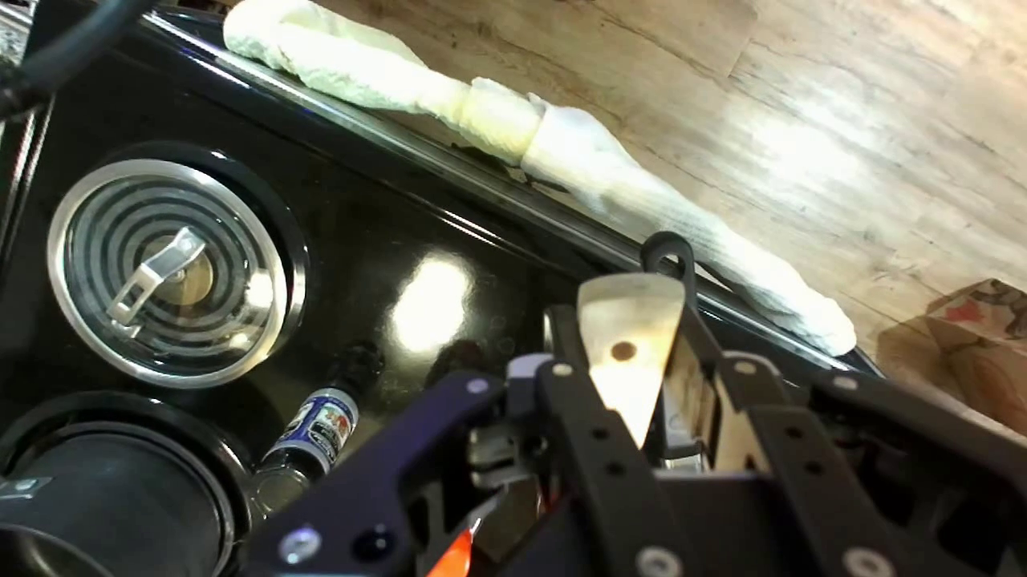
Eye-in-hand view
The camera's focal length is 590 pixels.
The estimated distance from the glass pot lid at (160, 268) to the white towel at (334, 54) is 0.21 meters.
